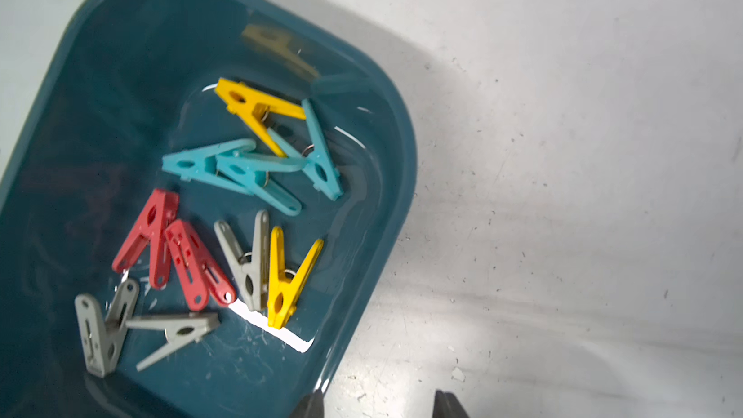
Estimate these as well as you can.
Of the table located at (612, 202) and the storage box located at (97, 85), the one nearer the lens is the storage box.
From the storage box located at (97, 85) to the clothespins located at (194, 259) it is 3.6 inches.
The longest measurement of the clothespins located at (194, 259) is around 1.8 inches.
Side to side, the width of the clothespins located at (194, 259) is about 0.9 inches.
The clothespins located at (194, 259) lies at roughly 7.1 inches from the camera.
